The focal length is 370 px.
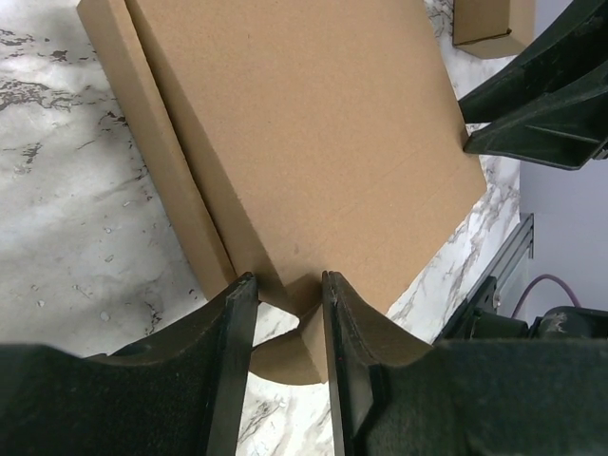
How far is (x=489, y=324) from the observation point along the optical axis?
46.0 centimetres

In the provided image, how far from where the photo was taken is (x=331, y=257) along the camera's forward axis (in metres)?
0.156

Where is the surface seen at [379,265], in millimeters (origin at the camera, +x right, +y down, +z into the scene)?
(34, 15, 175)

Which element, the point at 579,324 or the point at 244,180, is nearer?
the point at 244,180

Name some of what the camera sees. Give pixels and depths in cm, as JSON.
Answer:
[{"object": "smaller box", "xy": [489, 24], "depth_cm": 33.8}]

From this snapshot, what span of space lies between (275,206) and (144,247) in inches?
2.52

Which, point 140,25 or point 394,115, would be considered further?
point 394,115

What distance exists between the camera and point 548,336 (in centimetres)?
40.6

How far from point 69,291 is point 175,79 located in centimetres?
8.9

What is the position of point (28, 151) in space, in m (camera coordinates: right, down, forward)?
(-0.096, -0.028, 0.127)

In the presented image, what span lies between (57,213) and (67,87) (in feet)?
0.149

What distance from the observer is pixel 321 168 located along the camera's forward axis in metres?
0.157

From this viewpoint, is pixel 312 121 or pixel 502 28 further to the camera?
pixel 502 28

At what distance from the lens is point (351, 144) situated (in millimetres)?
171

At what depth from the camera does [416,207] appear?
201 millimetres

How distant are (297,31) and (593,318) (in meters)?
0.432

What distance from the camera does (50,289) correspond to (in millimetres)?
136

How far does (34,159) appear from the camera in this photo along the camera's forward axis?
0.421 feet
